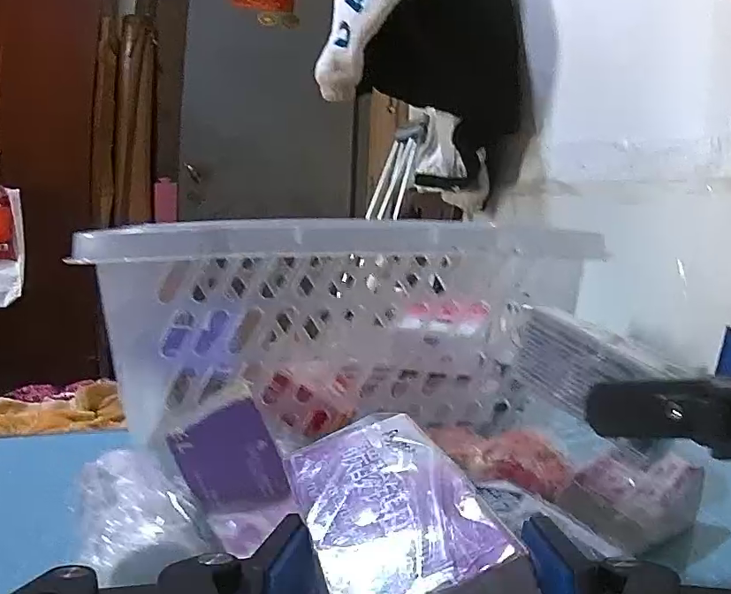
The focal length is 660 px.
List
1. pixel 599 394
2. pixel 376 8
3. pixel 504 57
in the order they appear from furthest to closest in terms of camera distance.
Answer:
1. pixel 504 57
2. pixel 376 8
3. pixel 599 394

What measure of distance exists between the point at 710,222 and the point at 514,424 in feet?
2.406

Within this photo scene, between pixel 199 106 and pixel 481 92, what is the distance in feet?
5.178

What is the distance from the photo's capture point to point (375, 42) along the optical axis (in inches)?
52.33

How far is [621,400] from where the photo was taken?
172 millimetres

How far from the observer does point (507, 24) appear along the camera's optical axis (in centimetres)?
143.8

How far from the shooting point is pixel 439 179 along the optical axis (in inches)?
61.70

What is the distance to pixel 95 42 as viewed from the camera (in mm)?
2186

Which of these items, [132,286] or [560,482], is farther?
[132,286]

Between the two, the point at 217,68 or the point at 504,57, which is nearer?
the point at 504,57

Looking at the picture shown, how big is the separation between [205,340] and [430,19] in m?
1.252

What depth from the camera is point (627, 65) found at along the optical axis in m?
1.089

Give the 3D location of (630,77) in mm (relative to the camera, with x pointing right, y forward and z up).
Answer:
(468, 1081, 411)

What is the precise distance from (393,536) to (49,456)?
0.286 meters

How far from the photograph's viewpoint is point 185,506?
0.214 metres

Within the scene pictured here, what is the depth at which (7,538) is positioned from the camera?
0.251 meters

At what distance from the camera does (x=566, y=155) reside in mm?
1292

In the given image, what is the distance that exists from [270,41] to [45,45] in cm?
95.8

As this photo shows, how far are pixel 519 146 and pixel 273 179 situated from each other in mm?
1498

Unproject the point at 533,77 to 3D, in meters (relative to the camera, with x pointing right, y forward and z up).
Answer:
(0.369, 1.404, 0.506)

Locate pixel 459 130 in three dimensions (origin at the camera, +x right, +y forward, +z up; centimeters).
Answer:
(20.3, 143.3, 37.5)

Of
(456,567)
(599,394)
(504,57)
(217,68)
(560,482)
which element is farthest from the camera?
(217,68)
